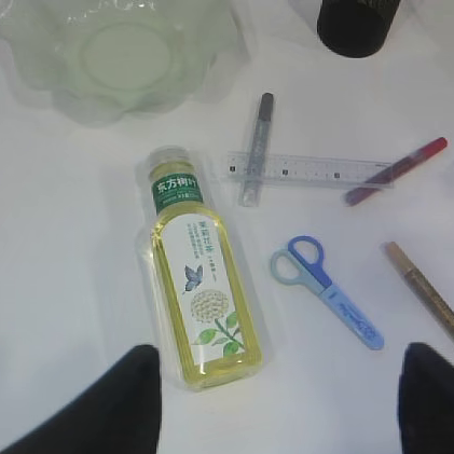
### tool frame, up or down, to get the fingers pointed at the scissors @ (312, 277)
down

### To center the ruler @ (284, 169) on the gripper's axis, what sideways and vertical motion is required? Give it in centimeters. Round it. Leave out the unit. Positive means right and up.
(1, -5)

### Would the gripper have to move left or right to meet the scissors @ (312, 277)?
right

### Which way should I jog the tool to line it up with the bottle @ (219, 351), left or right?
left

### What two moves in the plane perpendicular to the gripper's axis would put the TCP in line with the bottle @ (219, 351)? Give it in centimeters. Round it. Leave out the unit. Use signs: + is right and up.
(-4, -14)

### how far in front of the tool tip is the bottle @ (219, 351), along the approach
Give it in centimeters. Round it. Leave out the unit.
22

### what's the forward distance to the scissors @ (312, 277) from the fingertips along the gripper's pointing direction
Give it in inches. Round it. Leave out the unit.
13

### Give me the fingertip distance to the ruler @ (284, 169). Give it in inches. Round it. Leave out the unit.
16

